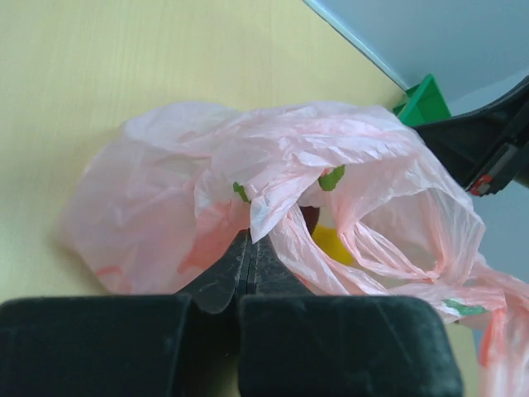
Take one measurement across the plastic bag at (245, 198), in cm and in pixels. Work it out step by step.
Actual size ≈ 28.6 cm
Endpoints: (95, 157), (485, 265)
Size in the image = √((485 - 95)² + (265 - 157)²) = 405 px
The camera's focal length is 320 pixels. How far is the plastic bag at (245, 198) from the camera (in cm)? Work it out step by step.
Depth = focal length · actual size / size in the image = 320 · 28.6 / 405 = 22.6 cm
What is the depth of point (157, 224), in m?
0.219
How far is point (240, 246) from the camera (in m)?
0.120
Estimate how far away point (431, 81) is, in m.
0.755
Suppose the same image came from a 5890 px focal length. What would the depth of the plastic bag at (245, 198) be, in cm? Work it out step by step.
Depth = focal length · actual size / size in the image = 5890 · 28.6 / 405 = 415.9 cm
